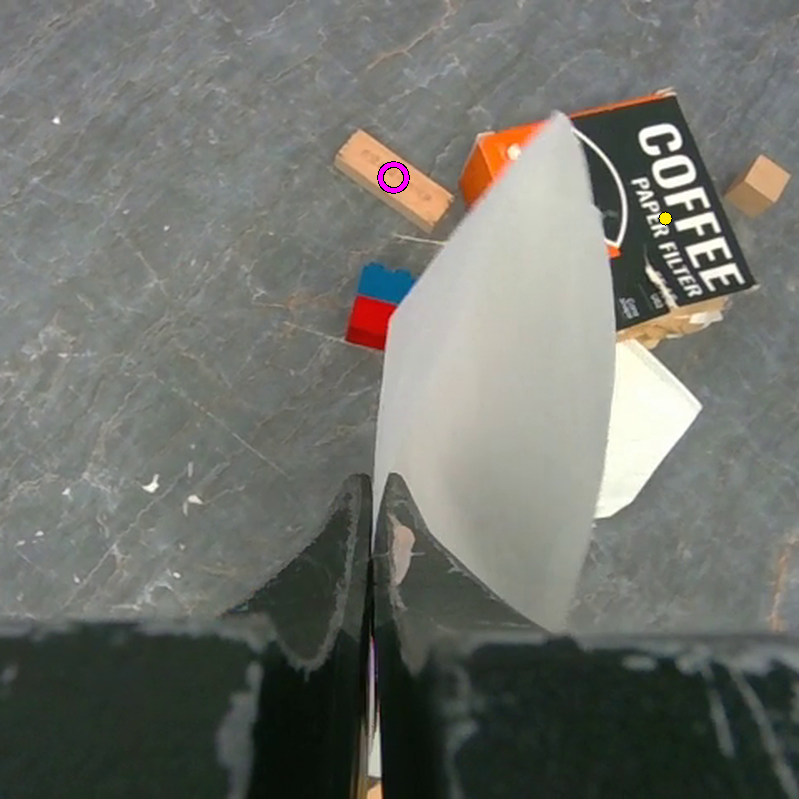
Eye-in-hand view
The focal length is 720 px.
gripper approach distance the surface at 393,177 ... 309 mm
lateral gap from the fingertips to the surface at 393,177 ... right by 11 mm
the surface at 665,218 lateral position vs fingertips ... right by 169 mm
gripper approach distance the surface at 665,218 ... 267 mm
